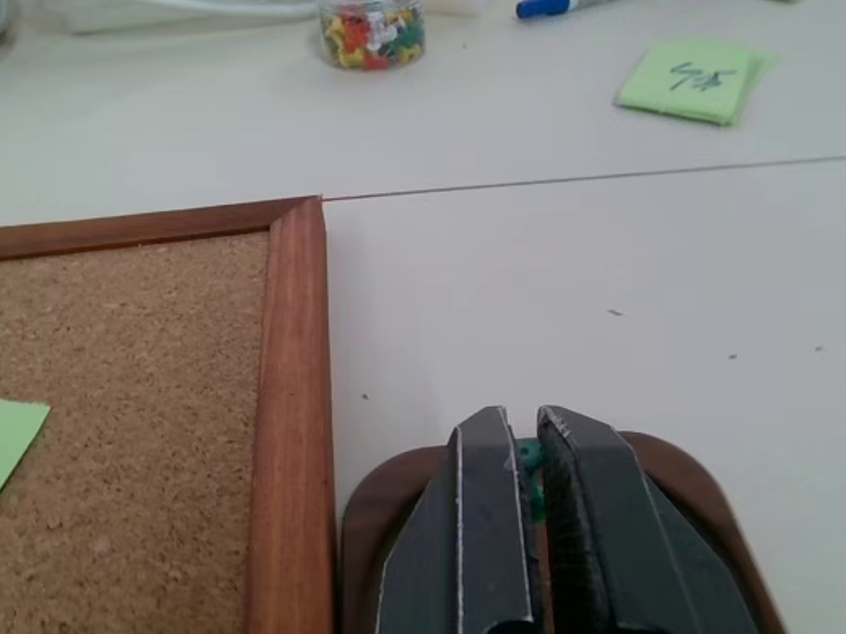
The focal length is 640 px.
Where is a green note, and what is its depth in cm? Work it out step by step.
Pixel: (690, 78)
Edge pixels: (637, 67), (752, 89)
Size in the image = sqrt((752 - 637)^2 + (89 - 67)^2) = 117 px
Physical size ≈ 5.5 cm
Depth = focal length * physical size / size in the image = 640 * 5.5 / 117 = 30.1 cm
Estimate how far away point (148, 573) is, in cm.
14.2
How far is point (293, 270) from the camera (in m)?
0.207
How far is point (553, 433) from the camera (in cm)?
8.7
